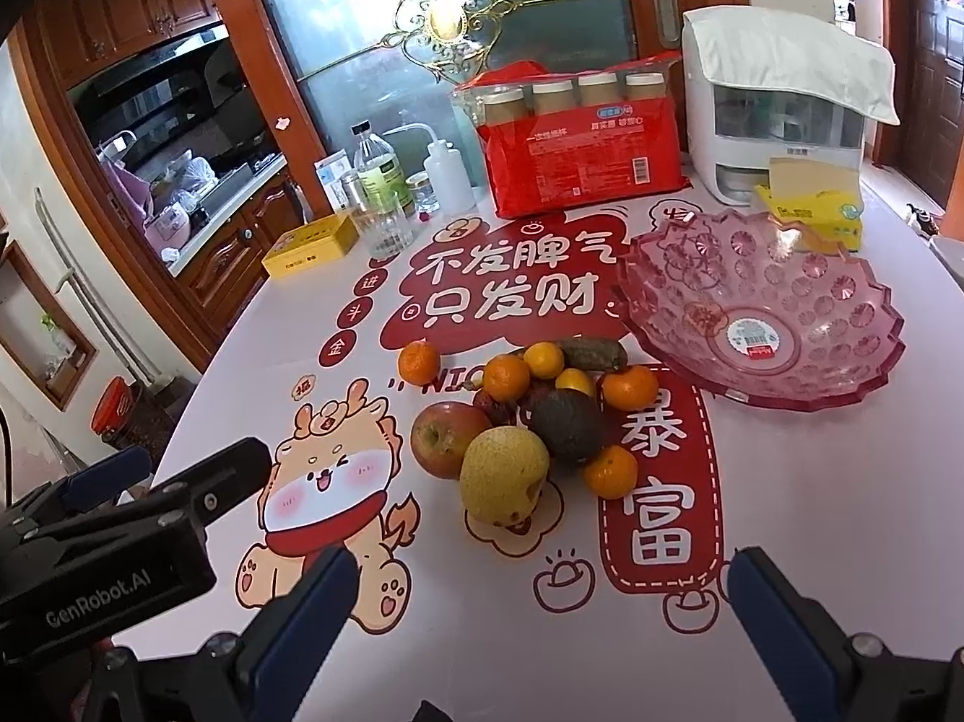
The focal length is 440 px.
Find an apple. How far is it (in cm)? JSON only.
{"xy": [443, 430], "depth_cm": 33.5}
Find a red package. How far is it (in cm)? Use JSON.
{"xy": [571, 157], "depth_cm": 53.1}
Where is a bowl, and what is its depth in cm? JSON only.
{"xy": [764, 323], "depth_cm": 40.2}
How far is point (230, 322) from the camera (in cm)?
130.1
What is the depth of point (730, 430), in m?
0.347
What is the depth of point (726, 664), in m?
0.246
